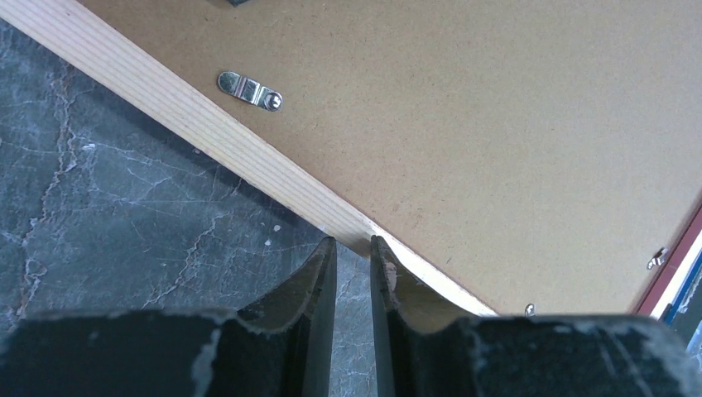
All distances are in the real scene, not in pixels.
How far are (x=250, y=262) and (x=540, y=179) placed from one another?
162 millimetres

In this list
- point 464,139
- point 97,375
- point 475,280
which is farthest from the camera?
point 475,280

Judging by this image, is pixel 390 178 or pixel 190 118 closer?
pixel 190 118

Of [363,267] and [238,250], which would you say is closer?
[238,250]

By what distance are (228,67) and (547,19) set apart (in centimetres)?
15.9

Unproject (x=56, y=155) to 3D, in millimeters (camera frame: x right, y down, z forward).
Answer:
(-100, -15, 118)

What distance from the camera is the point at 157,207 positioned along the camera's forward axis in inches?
5.25

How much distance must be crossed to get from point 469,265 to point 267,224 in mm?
111

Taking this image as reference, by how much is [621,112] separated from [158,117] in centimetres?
25.0

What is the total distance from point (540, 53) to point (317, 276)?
0.17 meters

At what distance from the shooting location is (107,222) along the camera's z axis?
0.13 metres

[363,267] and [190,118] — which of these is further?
[363,267]

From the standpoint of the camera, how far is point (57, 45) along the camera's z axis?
98mm

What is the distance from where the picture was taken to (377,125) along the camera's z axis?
155 millimetres

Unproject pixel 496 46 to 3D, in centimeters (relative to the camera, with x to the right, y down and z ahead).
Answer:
(6.7, -7.3, 17.0)

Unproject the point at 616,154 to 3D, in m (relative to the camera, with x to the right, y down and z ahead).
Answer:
(0.165, -0.029, 0.225)

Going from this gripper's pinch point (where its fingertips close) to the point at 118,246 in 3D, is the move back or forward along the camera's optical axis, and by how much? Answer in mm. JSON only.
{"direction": "back", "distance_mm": 19}

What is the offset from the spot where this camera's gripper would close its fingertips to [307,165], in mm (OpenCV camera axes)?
(-18, -33, -3)

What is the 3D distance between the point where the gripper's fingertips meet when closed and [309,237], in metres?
0.02

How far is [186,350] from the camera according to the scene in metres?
0.03

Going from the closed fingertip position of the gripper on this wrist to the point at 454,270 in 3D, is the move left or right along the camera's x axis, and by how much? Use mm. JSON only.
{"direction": "right", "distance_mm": 54}

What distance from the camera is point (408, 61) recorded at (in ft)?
0.50

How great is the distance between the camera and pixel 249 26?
0.412 feet

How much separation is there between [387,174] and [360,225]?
0.03 meters

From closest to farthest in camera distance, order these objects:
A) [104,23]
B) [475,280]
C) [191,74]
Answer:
[104,23] < [191,74] < [475,280]

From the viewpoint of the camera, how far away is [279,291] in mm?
90

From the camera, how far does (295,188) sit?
0.13 metres
